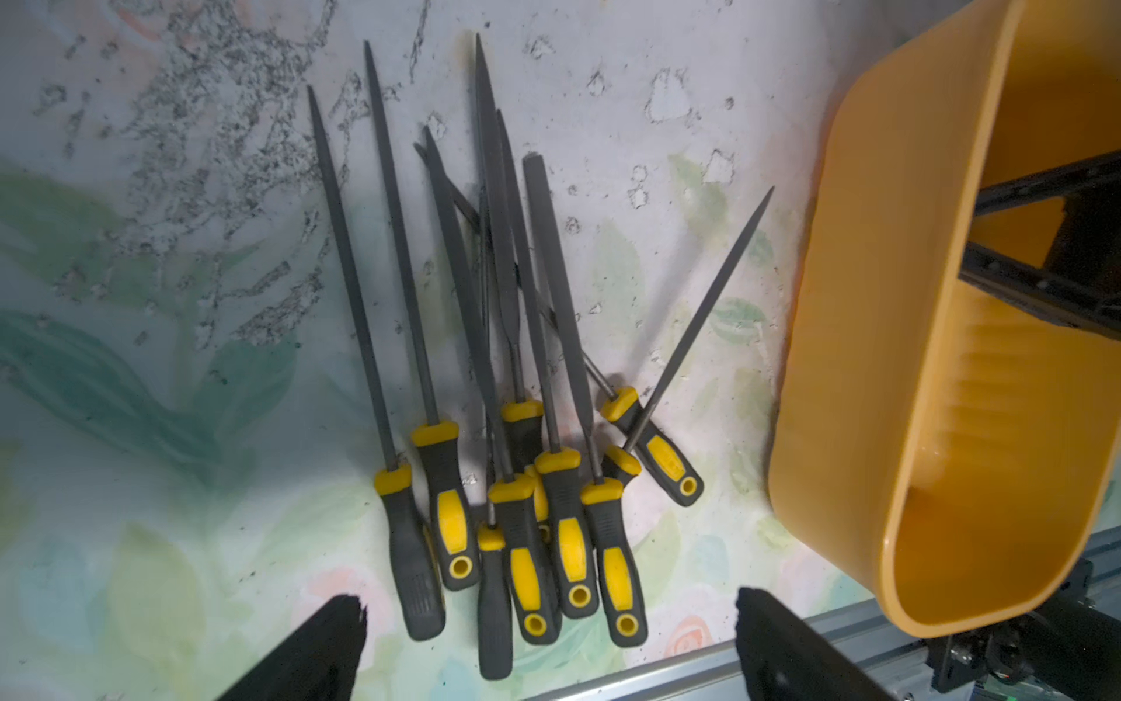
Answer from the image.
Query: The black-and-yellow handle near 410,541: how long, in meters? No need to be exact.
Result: approximately 0.06 m
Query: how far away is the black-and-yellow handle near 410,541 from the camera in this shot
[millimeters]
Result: approximately 138 mm
